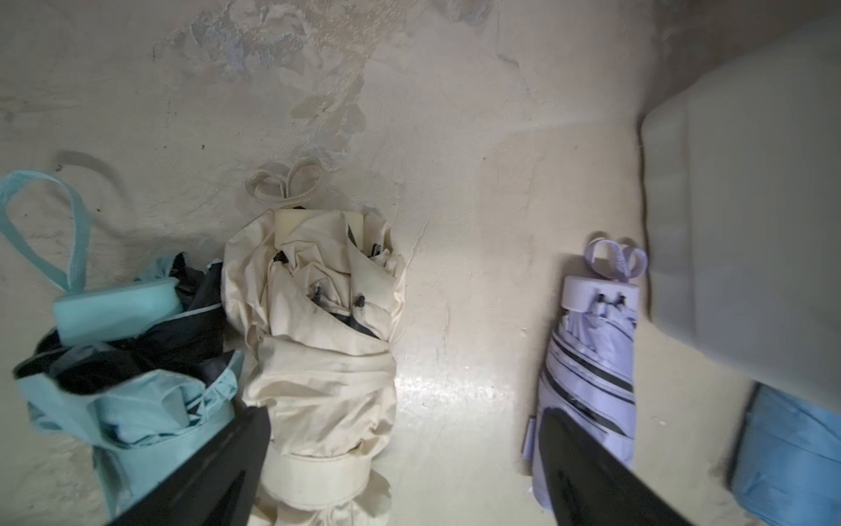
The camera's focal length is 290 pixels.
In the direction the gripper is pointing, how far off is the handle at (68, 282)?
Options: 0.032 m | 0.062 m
0.062 m
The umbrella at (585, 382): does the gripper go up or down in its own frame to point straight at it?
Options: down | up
down
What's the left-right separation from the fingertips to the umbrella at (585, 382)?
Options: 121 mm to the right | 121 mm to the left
121 mm to the right
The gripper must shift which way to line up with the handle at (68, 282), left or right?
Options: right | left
left
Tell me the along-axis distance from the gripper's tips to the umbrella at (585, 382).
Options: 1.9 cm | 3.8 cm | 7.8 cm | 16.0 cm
7.8 cm
